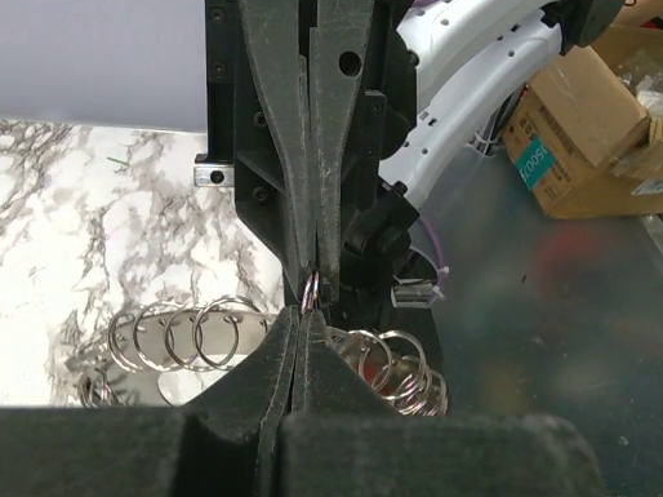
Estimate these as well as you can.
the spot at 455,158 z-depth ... 0.78 m
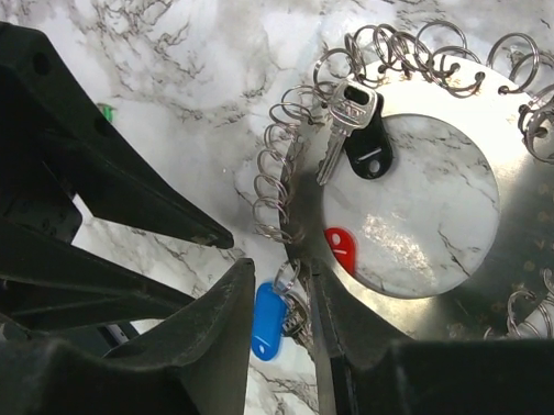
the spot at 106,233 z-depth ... 0.35 m
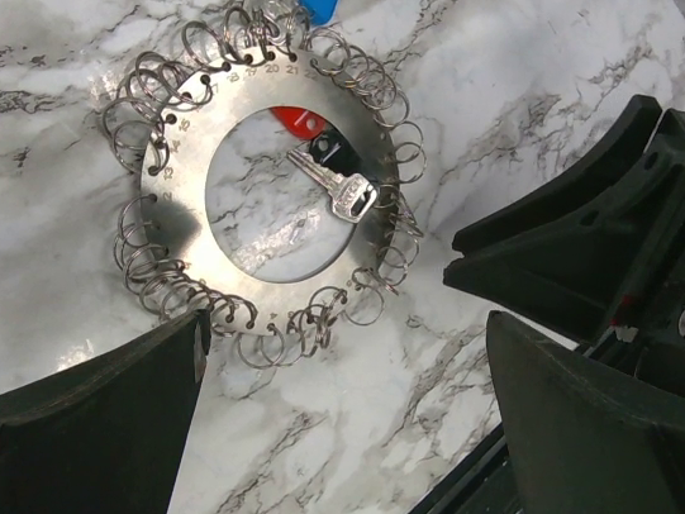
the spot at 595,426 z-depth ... 0.08 m
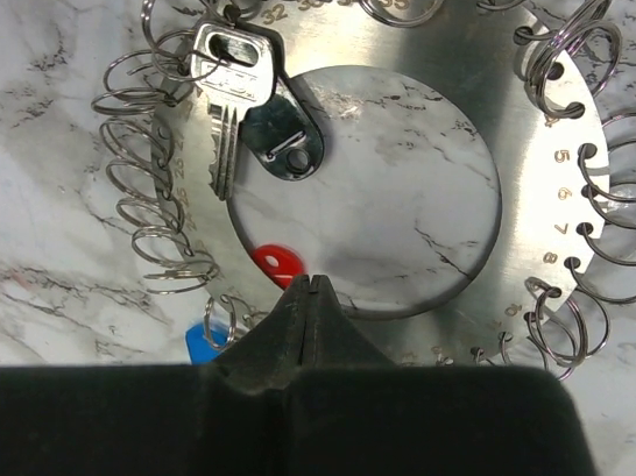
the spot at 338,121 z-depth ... 0.13 m
